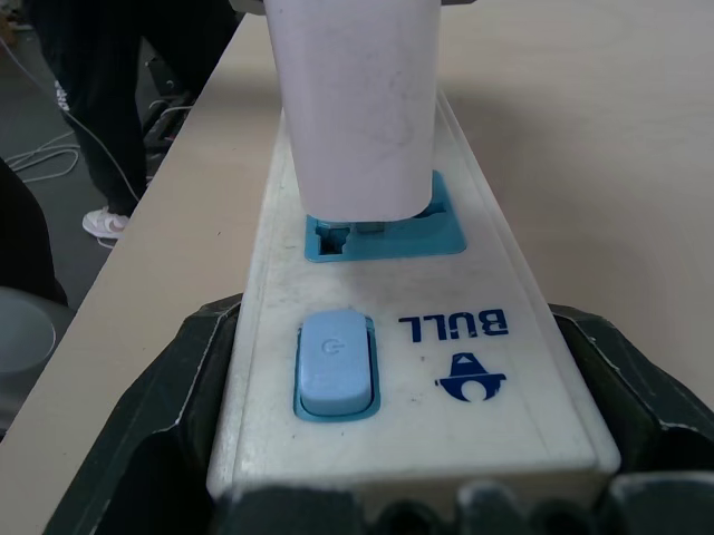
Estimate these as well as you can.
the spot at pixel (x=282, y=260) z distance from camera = 9 centimetres
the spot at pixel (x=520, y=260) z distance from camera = 9 centimetres
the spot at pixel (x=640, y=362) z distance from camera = 7 centimetres
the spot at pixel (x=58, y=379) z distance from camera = 11 centimetres
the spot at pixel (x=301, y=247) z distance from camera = 9 centimetres
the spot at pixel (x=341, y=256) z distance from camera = 9 centimetres
